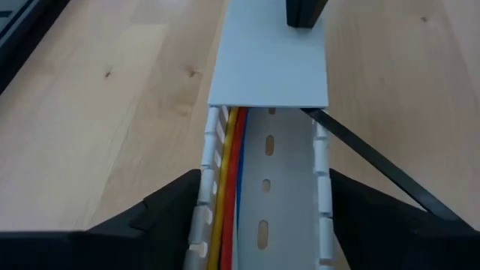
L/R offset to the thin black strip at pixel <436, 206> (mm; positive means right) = 44
